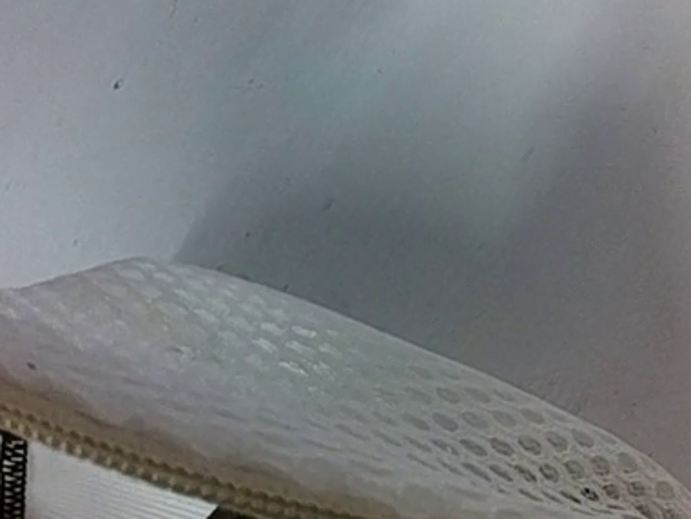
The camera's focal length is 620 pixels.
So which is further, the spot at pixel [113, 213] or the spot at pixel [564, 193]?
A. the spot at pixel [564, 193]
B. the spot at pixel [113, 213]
B.
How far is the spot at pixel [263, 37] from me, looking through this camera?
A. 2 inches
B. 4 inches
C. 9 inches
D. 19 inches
C.
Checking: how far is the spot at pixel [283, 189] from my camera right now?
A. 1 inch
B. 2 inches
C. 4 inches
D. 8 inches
D.
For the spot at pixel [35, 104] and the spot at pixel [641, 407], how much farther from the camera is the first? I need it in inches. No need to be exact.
4 inches
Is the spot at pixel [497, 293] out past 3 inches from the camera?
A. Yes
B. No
A.
